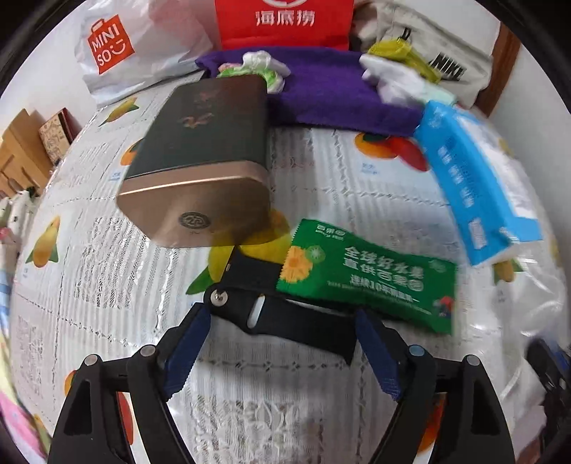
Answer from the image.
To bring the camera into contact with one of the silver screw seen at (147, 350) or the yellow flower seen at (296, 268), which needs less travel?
the silver screw
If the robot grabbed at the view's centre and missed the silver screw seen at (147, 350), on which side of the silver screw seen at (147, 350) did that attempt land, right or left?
right
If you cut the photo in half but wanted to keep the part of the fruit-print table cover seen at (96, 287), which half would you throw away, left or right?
right
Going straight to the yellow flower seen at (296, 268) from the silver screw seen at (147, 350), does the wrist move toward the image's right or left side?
right
